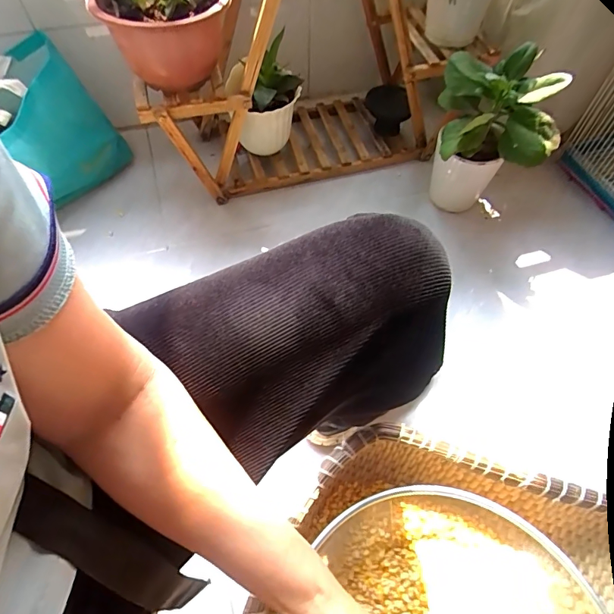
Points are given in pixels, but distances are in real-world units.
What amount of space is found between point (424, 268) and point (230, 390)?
16.2cm

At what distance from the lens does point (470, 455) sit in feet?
1.850

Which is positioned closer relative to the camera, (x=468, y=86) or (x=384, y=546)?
(x=384, y=546)

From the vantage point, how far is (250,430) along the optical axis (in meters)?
0.309

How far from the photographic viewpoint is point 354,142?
1065 mm

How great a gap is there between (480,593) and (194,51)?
96.1 cm

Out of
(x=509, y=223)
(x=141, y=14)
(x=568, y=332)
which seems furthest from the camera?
(x=509, y=223)

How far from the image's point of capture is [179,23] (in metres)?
0.694

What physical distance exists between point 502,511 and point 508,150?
619 millimetres

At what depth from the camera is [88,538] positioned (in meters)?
0.262

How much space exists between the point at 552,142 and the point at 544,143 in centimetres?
1.2

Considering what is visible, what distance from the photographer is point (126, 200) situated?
101.0cm

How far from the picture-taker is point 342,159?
3.380 ft

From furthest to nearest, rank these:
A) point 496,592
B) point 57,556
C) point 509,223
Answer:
point 509,223 > point 496,592 > point 57,556

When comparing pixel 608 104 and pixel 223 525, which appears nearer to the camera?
pixel 223 525

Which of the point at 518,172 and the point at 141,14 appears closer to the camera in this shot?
the point at 141,14

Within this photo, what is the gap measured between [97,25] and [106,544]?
1.229 m

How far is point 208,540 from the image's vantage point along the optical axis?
0.910ft

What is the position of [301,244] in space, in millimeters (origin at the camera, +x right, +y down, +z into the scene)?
(-4, -46, 310)

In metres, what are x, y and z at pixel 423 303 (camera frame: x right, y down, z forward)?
(0.083, -0.002, 0.299)

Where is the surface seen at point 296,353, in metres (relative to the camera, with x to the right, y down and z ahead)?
(-0.007, 0.033, 0.295)

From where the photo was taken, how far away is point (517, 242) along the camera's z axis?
914 mm

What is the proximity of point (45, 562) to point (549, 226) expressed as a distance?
3.362ft
